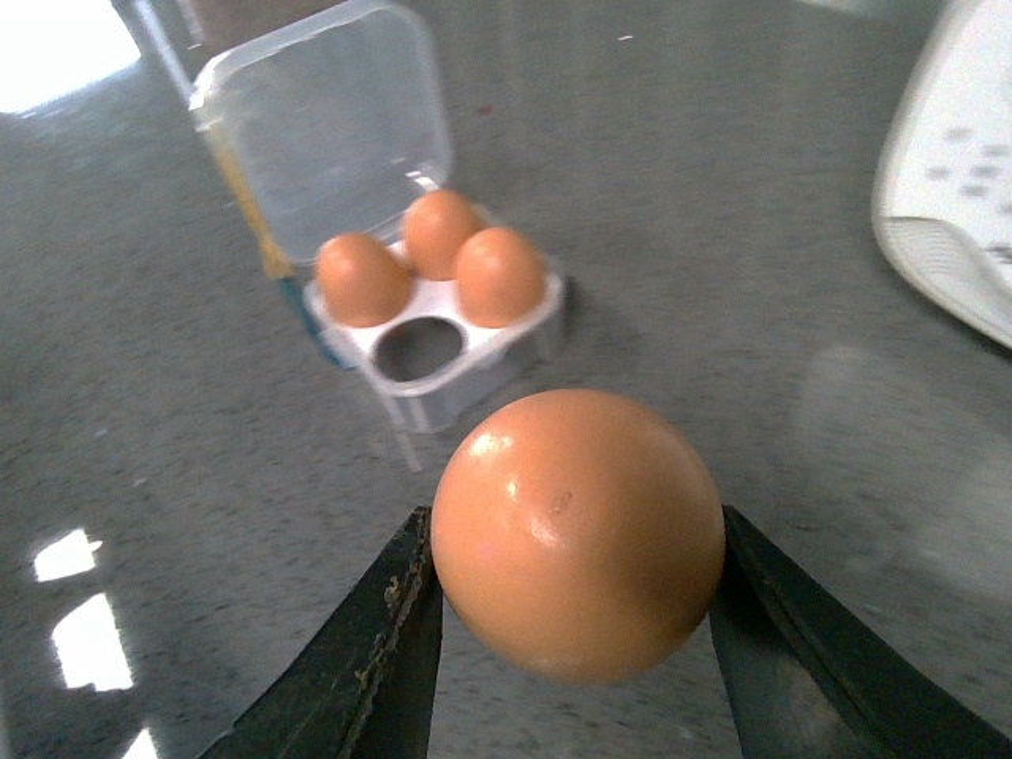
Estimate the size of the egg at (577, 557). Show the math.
Real size ~ 3.9 cm
Edge pixels: (577, 389), (577, 682)
Apparent size = 682 - 389 = 293 px
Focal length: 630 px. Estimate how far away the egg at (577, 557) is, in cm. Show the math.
Distance from the camera = focal length * real size / apparent size = 630 * 3.9 / 293 = 8.4 cm
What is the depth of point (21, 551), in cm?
27.8
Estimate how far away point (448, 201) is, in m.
0.298
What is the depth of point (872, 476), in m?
0.246
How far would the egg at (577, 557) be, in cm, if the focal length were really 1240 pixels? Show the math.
Distance from the camera = focal length * real size / apparent size = 1240 * 3.9 / 293 = 16.5 cm
